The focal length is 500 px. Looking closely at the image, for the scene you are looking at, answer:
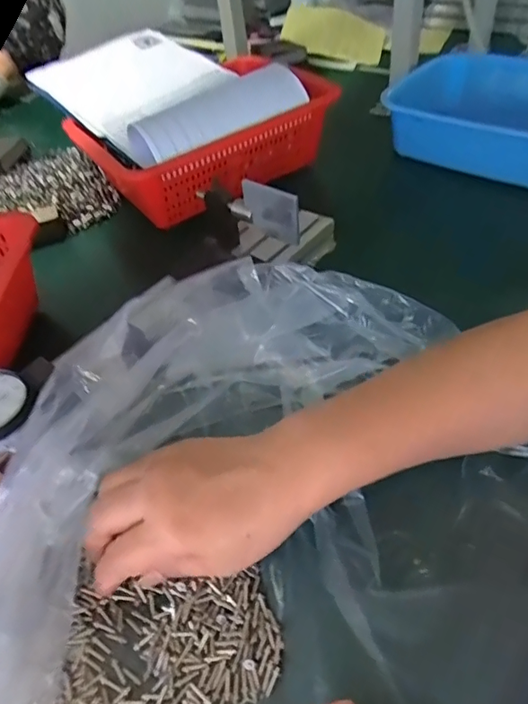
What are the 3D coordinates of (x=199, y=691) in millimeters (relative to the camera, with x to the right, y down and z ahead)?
(-36, 192, 285)

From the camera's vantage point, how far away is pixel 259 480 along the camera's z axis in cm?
27.9

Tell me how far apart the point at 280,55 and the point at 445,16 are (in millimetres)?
558

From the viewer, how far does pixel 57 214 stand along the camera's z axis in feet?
2.153

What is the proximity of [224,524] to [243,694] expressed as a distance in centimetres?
9.9

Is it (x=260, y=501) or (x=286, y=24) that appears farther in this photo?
(x=286, y=24)

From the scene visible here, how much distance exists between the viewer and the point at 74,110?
670 millimetres

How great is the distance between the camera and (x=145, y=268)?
0.749 metres

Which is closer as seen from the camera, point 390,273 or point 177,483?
point 177,483

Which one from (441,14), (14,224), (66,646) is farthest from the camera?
(441,14)

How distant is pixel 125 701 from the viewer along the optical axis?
0.287 metres

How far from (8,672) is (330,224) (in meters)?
0.478

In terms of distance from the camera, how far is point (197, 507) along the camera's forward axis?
276 mm

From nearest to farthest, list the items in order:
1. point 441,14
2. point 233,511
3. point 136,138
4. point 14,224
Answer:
point 233,511, point 14,224, point 136,138, point 441,14

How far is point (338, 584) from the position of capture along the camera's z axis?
0.303 m

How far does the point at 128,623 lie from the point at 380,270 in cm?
85.4

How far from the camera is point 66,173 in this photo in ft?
2.315

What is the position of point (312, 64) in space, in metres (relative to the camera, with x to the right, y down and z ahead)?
(0.099, -0.592, 1.037)

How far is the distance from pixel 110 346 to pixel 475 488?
0.277 metres

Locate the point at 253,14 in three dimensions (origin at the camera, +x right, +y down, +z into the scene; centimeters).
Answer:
(-3.1, -101.3, 151.4)

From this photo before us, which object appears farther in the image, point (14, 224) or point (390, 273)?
point (390, 273)

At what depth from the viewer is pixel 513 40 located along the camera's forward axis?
3.874ft

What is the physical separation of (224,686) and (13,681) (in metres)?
0.117
